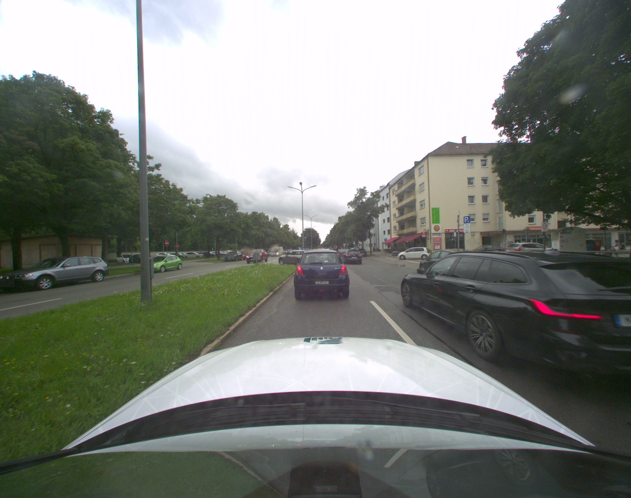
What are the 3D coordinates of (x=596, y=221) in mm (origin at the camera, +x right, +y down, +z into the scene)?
(20833, -1962, 17816)

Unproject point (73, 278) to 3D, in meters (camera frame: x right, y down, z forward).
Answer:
(-13.67, 1.66, 13.08)

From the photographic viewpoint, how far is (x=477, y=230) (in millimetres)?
35190

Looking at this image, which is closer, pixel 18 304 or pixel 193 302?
pixel 193 302

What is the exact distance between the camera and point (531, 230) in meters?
33.4

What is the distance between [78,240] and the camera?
93.5 feet

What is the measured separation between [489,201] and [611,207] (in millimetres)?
16964

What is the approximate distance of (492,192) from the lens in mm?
35249

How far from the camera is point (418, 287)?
515 cm

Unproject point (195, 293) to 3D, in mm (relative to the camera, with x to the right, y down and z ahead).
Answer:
(-3817, 1399, 7244)

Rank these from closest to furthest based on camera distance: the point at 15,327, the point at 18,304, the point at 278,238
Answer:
the point at 15,327 → the point at 18,304 → the point at 278,238

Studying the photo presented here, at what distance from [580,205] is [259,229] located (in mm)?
52890

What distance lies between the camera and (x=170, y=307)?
517 cm

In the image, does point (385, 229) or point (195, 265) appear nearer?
point (195, 265)

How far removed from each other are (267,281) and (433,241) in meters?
32.7

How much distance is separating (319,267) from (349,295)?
3.99 feet

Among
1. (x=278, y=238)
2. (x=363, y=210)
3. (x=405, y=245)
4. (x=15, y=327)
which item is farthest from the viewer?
(x=278, y=238)

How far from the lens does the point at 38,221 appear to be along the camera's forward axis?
19876mm

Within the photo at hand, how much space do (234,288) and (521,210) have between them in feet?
79.3

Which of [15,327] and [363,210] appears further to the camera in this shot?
[363,210]

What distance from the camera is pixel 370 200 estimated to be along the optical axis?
1598 inches

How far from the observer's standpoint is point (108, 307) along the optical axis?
228 inches

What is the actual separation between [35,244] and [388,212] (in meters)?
57.0
